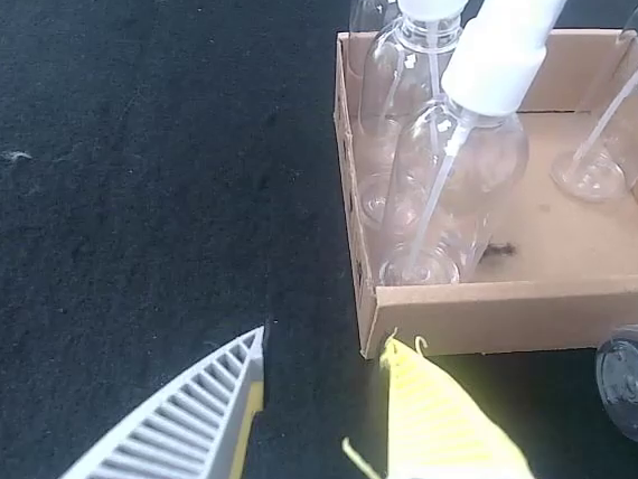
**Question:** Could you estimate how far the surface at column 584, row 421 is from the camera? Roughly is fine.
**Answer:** 20 centimetres

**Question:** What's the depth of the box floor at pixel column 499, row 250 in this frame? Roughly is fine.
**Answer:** 24 centimetres

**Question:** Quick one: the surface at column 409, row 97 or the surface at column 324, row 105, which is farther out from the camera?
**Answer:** the surface at column 324, row 105

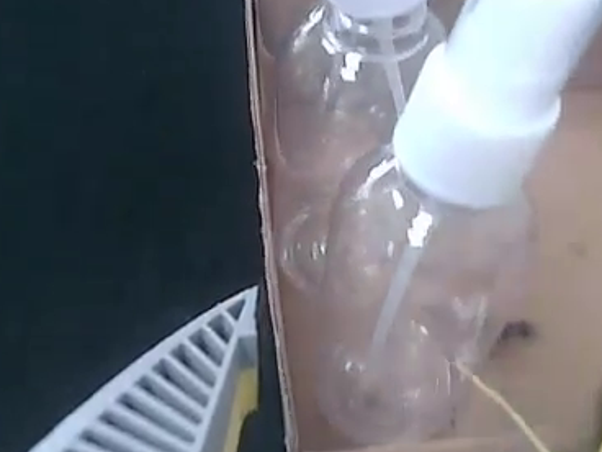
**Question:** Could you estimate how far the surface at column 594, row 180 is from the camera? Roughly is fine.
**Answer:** 26 centimetres

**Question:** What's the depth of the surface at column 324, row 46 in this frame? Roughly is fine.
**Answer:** 15 centimetres

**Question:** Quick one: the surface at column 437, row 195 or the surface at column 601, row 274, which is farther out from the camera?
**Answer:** the surface at column 601, row 274

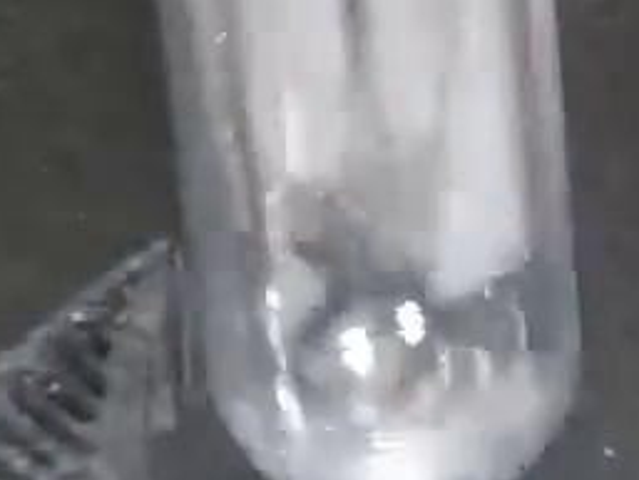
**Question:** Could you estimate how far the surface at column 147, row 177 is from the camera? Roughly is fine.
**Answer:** 15 centimetres

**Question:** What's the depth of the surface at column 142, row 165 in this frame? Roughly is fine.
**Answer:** 15 centimetres

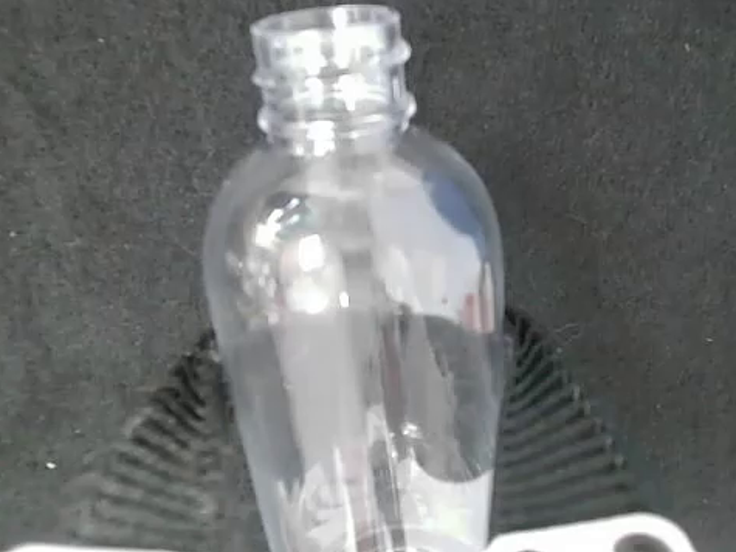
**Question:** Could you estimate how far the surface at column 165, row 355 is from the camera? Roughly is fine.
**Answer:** 16 centimetres

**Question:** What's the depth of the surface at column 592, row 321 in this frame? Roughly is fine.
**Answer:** 17 centimetres

